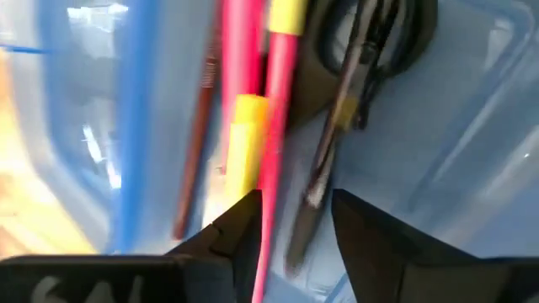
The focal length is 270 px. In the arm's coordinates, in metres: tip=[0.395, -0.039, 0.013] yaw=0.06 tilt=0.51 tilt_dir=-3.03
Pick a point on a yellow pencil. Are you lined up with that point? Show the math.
Yellow pencil: pixel (244, 143)
Spot straight below the gripper: (305, 190)
Gap right in the picture ≈ -0.016 m
Gap up in the picture ≈ 0.025 m
Picture right, in the arm's axes = (cos(yaw), sin(yaw)) = (cos(0.06), sin(0.06)) = (0.998, 0.060)
Picture up, in the arm's axes = (-sin(yaw), cos(yaw)) = (-0.060, 0.998)
Move = gap right × picture right + gap up × picture up = -0.016 × (0.998, 0.060) + 0.025 × (-0.060, 0.998) = (-0.017, 0.024) m
Goal = tip + move = (0.395, -0.039) + (-0.017, 0.024) = (0.378, -0.015) m
Distance to move = √((-0.017)² + 0.024²) = 0.029 m
Lined up (within 0.02 m)? 0.029 ≥ 0.02, so no
